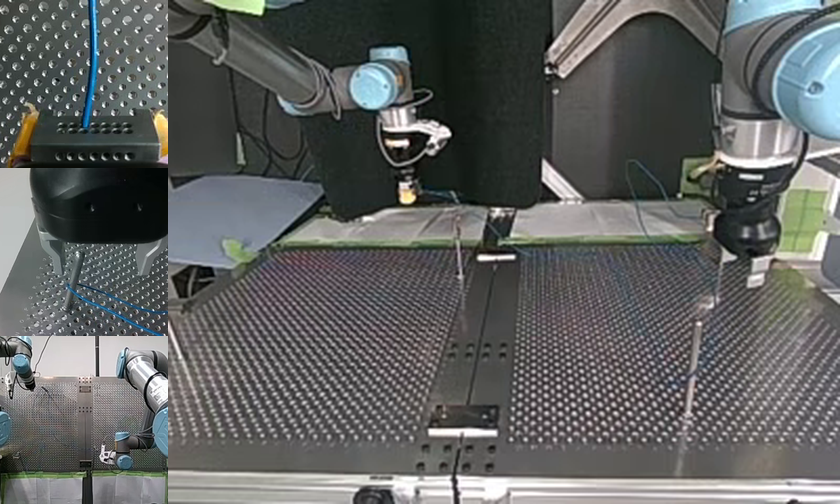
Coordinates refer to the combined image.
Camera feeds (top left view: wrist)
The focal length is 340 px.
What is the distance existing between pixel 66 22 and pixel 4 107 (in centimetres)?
12.4

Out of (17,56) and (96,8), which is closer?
(96,8)

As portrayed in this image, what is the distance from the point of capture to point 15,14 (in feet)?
1.109

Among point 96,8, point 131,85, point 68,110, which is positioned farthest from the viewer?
point 68,110

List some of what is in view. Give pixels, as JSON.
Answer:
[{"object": "black connector block", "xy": [93, 144]}, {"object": "blue cable", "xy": [91, 36]}]

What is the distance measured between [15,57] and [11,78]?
1.02 inches

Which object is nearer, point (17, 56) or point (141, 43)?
point (141, 43)

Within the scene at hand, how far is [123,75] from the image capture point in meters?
0.350

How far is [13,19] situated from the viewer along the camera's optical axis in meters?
0.341

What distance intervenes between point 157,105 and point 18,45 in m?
0.157

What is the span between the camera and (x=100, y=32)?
0.338 metres

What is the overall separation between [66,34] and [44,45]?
26mm

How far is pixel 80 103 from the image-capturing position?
1.218 feet

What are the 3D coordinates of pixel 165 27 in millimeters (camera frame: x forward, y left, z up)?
(324, -77, 53)

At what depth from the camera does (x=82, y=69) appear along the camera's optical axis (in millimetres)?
358

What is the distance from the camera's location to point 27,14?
33.6 centimetres

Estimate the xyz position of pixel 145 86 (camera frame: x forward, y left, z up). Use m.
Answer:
(0.352, -0.064, -0.003)

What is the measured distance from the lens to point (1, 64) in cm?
36.4
